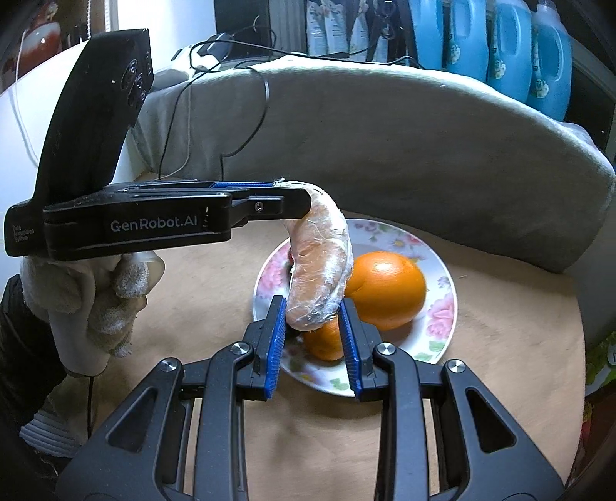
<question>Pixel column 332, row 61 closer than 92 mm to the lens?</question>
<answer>no</answer>
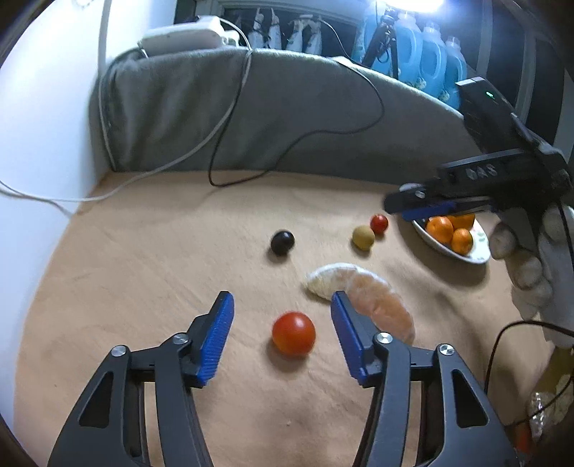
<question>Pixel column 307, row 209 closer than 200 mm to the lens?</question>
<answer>no</answer>
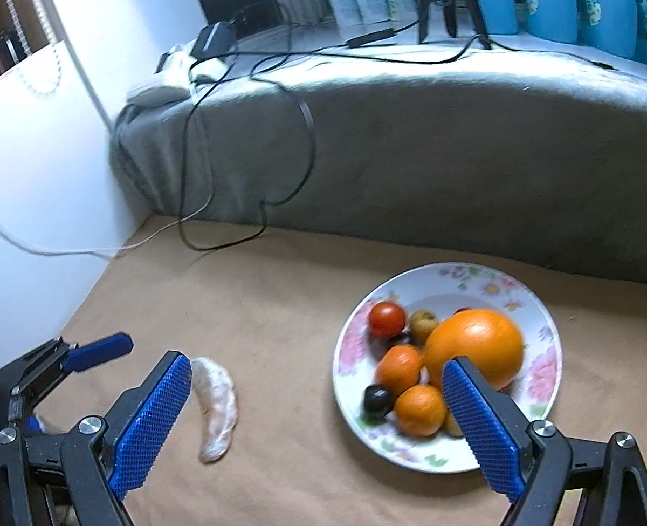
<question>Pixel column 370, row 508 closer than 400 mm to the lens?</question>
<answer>yes</answer>
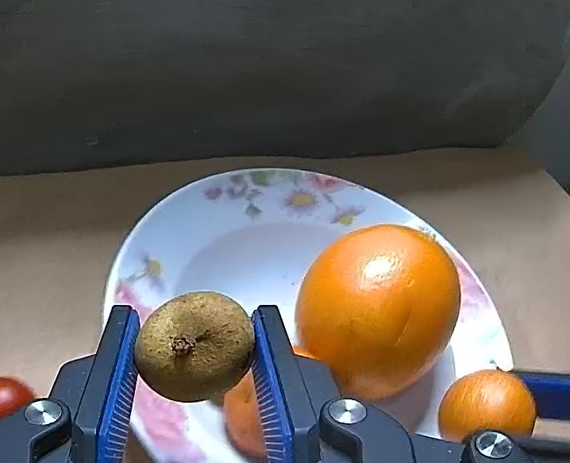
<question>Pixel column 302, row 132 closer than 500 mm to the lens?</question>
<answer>yes</answer>
